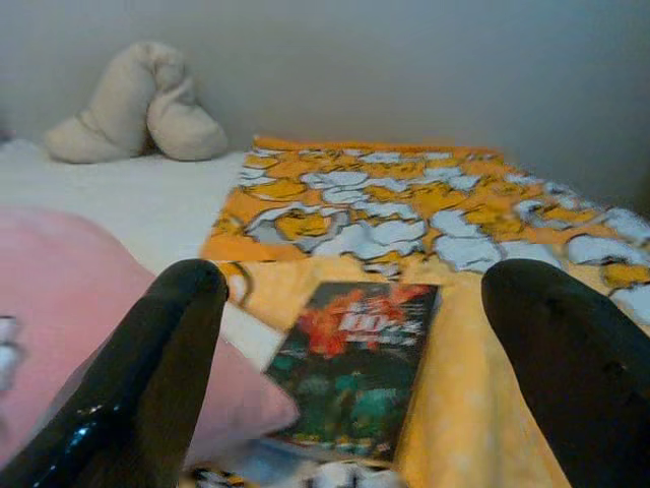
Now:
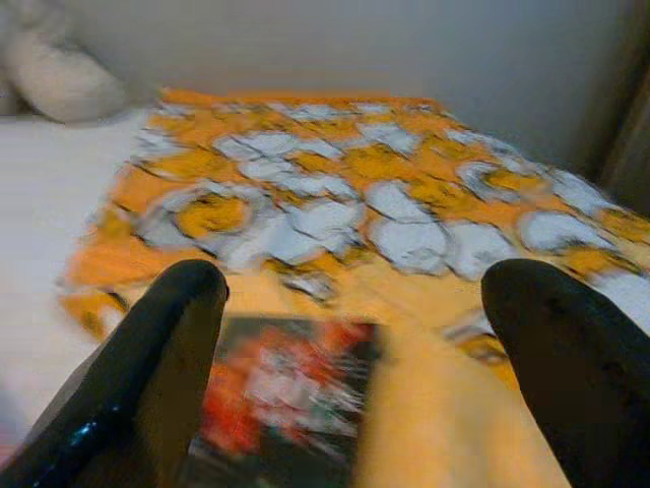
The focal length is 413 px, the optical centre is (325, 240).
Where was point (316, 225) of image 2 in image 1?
[387, 237]
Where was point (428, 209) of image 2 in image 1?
[483, 232]
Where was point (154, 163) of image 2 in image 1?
[254, 189]
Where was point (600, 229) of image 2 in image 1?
[646, 253]
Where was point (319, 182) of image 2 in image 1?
[388, 208]
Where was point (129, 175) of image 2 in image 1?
[236, 196]
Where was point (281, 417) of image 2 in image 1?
[365, 337]
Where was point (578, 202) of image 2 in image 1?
[629, 234]
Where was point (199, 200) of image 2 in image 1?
[292, 216]
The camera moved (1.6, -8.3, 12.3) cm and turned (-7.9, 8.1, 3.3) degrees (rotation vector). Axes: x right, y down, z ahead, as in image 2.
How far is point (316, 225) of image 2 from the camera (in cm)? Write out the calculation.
In image 1: (387, 237)
Lens distortion: small
With the camera's turn undone = (387, 237) rotated by (7.9, -8.1, -3.3) degrees = (327, 178)
Disparity in y = 178 - 225 = -47 px
Pixels from centre = 178 - 240 = -62 px
Depth = (focal length * move down - pixels from centre * move ahead) / disparity = (413 * (-8.3) - (-62) * 12.3) / (-47) = (-3427.9 - (-762.6)) / (-47) = -2665.3 / (-47) = 56.7 cm
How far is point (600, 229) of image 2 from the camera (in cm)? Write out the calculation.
In image 1: (646, 253)
Lens distortion: small
With the camera's turn undone = (646, 253) rotated by (7.9, -8.1, -3.3) degrees = (562, 182)
Disparity in y = 182 - 229 = -47 px
Pixels from centre = 182 - 240 = -58 px
Depth = (focal length * move down - pixels from centre * move ahead) / disparity = (413 * (-8.3) - (-58) * 12.3) / (-47) = (-3427.9 - (-713.4)) / (-47) = -2714.5 / (-47) = 57.8 cm
